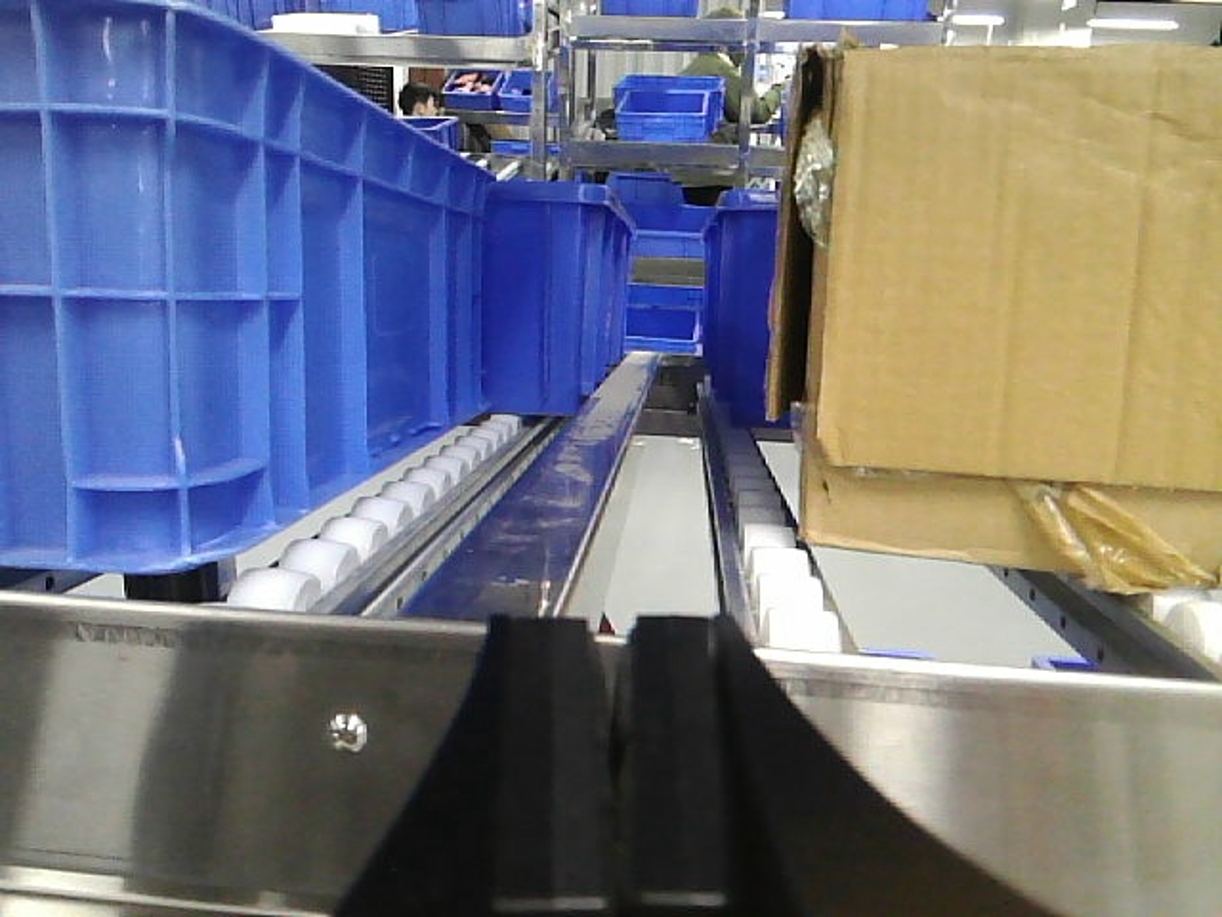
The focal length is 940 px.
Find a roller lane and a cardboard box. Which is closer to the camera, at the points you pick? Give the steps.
Roller lane: pixel (388, 522), depth ~ 38.5 cm
Cardboard box: pixel (1012, 287), depth ~ 34.7 cm
Depths: 34.7 < 38.5
Closer: cardboard box
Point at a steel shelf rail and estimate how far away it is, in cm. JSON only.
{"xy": [289, 747], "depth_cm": 22.8}
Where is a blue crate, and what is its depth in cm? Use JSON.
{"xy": [212, 287], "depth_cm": 30.8}
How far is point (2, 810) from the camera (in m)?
0.226
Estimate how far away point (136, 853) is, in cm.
22.8
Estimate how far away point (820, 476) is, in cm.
37.6
